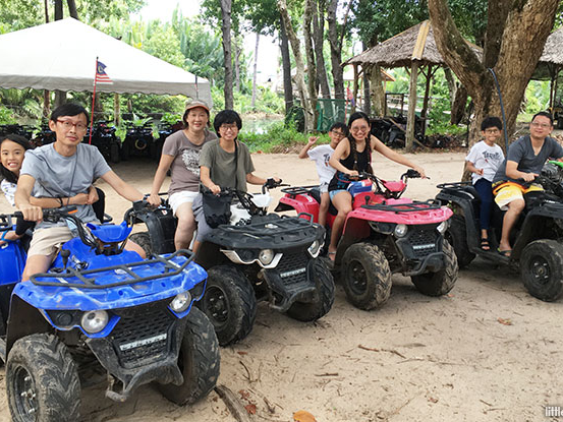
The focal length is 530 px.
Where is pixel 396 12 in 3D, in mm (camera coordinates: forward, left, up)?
(22009, -4786, 8257)

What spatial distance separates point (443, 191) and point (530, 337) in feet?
8.19

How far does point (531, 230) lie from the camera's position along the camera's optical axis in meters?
5.59

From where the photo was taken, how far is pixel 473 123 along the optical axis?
8481 mm

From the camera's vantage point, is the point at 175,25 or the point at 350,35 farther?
the point at 175,25

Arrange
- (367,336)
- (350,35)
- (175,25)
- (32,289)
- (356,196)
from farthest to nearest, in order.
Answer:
1. (175,25)
2. (350,35)
3. (356,196)
4. (367,336)
5. (32,289)

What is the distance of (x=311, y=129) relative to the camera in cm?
2011

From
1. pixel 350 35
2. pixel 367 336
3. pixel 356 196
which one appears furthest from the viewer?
pixel 350 35

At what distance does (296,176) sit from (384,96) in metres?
12.4

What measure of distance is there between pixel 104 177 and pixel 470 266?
15.5ft

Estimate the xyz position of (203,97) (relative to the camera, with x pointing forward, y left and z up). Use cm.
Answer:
(1388, 202, 295)

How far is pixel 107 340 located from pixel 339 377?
5.67 feet

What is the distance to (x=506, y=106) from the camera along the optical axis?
313 inches

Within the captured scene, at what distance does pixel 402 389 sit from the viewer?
3639 mm

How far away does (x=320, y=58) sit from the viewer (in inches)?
889

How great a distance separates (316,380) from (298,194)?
280 centimetres

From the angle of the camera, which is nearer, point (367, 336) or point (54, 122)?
point (54, 122)

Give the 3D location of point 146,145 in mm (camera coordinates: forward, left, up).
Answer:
(16086, 4030, 1943)

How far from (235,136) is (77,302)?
2679 mm

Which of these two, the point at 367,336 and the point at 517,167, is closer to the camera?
the point at 367,336

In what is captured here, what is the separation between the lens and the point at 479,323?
4.79 metres

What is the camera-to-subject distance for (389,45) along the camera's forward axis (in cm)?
1872

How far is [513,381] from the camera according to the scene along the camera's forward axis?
372 cm
